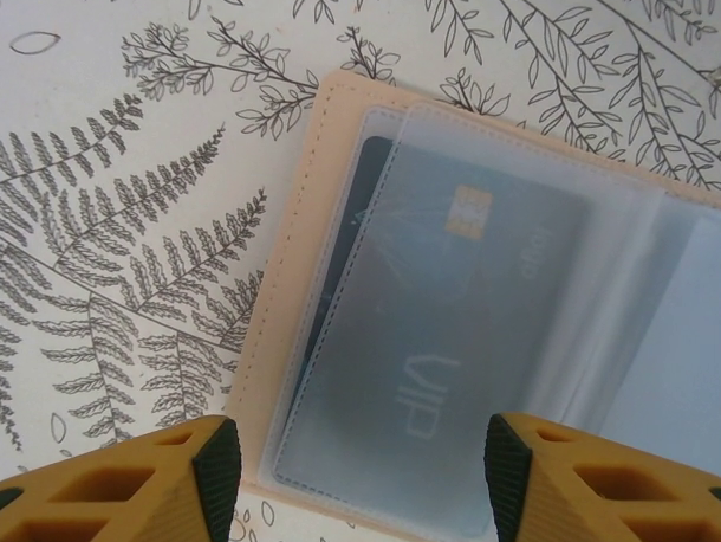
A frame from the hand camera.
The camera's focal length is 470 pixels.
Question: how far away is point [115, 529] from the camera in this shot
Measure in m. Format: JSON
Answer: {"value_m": 0.056}

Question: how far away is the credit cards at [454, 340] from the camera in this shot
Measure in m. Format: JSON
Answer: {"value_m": 0.110}

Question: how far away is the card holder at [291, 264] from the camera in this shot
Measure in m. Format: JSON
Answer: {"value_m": 0.114}

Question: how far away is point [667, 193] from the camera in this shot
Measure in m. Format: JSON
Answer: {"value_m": 0.106}

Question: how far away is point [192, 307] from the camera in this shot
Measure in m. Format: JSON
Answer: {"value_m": 0.119}

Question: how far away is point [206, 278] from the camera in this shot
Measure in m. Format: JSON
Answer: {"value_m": 0.118}

